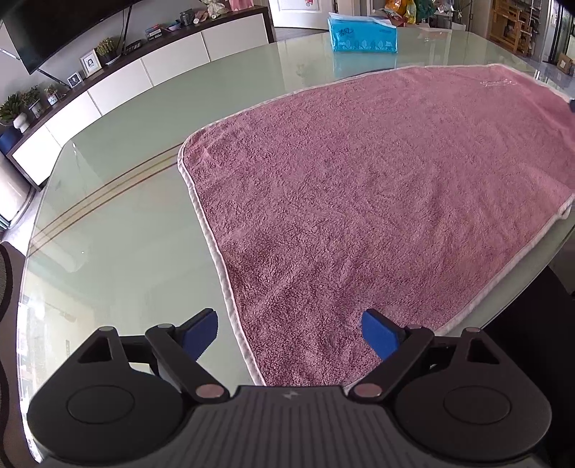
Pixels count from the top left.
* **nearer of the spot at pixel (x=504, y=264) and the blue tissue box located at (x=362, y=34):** the spot at pixel (x=504, y=264)
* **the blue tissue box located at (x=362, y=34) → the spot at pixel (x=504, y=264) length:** 50 centimetres
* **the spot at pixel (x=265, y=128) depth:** 28 centimetres
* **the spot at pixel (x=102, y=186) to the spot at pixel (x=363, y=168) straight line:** 33 centimetres
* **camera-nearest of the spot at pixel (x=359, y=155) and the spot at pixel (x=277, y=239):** the spot at pixel (x=277, y=239)
